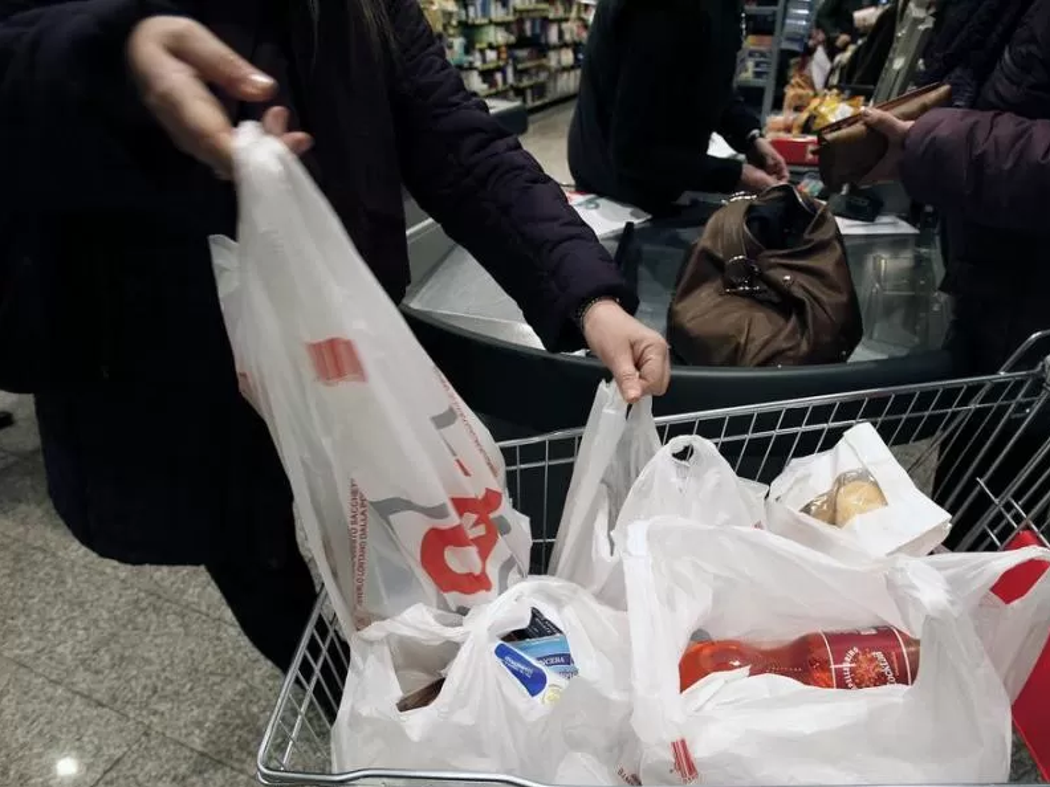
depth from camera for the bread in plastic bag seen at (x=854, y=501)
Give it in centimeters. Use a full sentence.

From where the picture was taken, the bread in plastic bag seen at (x=854, y=501) is about 83.9 centimeters away.

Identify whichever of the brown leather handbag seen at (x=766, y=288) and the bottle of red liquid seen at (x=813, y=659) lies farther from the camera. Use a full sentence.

Between the brown leather handbag seen at (x=766, y=288) and the bottle of red liquid seen at (x=813, y=659), the more distant from the lens is the brown leather handbag.

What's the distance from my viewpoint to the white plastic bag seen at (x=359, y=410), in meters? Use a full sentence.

The white plastic bag seen at (x=359, y=410) sits 0.649 meters from the camera.

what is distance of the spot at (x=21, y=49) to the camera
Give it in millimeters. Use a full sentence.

Measured from the camera, the spot at (x=21, y=49) is 546 millimeters away.

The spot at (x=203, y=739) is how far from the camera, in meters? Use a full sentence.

Seen from the camera, the spot at (x=203, y=739) lies at a depth of 1.259 meters.

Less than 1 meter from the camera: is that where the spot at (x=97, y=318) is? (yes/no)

Yes

